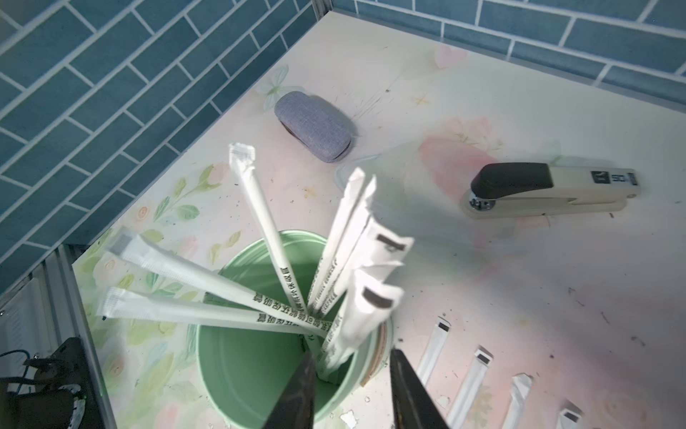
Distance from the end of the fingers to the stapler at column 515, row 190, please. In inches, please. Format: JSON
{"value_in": 9.2}

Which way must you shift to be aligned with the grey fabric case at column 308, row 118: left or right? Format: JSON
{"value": "left"}

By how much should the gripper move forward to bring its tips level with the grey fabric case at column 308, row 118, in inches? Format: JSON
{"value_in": 13.1}

